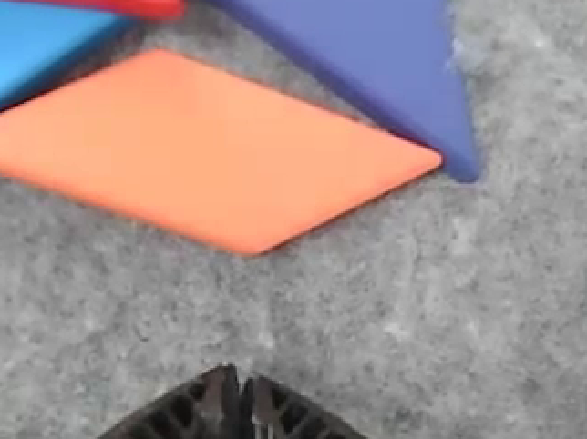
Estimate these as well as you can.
For this image, determine the depth of the point at <190, 317>. Round it. Write numbers in words.
fourteen centimetres
How long would a straight line from the point at <190, 317> to the point at <139, 2> be? Round it. Write numbers in words.
five centimetres
Estimate the camera's range to the point at <288, 183>. Round it. Write numbers in words.
thirteen centimetres
Is the point at <485, 294> at less than 34 centimetres from the camera? (Y/N)
Y
